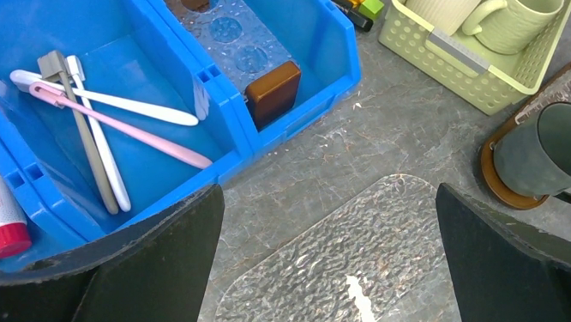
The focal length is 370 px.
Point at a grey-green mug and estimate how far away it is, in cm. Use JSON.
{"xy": [564, 137], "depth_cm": 42.8}
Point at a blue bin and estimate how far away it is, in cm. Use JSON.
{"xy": [81, 8], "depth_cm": 37.0}
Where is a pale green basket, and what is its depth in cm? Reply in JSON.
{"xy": [490, 77], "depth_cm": 44.6}
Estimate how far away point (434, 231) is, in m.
0.433
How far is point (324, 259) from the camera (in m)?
0.394
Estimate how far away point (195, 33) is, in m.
0.382
